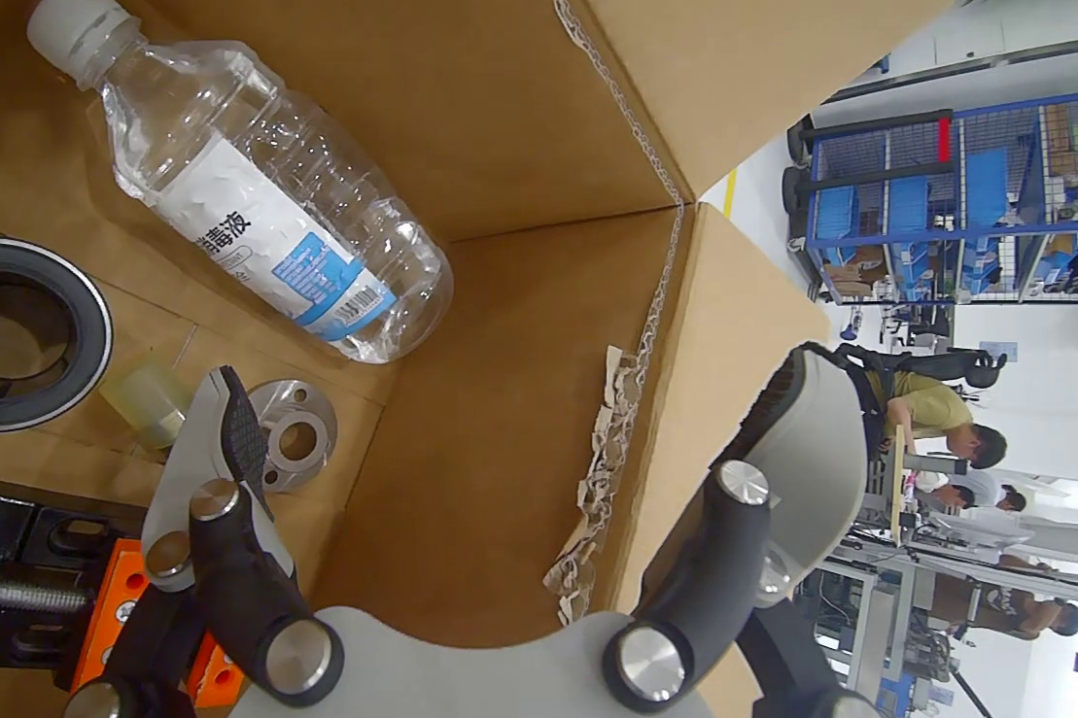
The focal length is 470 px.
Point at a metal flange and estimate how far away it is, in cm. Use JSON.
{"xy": [292, 432], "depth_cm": 24.3}
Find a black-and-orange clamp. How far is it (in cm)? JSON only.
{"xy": [33, 564], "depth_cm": 16.8}
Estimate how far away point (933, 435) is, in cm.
236.2
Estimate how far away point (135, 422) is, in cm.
19.3
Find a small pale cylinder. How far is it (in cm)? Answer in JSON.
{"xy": [150, 391], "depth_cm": 19.4}
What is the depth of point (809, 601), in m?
3.02
